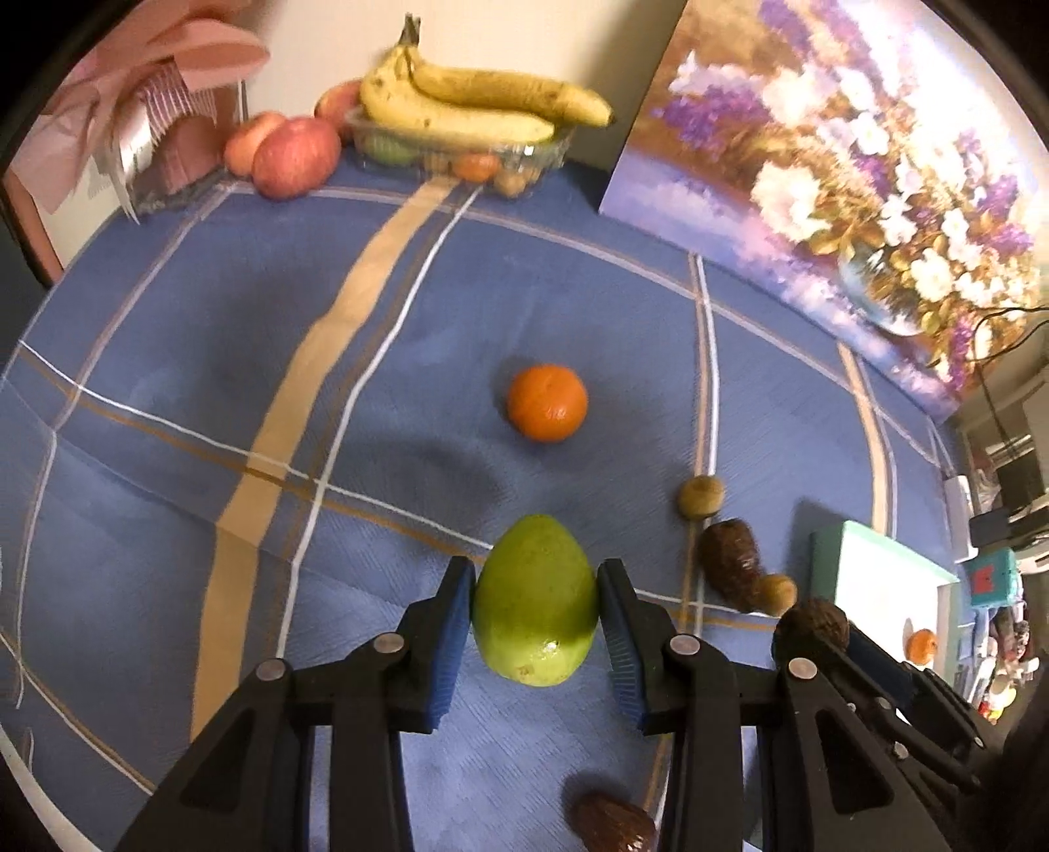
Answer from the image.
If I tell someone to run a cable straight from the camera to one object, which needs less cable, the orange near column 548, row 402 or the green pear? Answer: the green pear
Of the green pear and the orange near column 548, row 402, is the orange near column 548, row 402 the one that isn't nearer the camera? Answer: yes
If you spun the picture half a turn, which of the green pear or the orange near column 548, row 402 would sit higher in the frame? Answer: the green pear
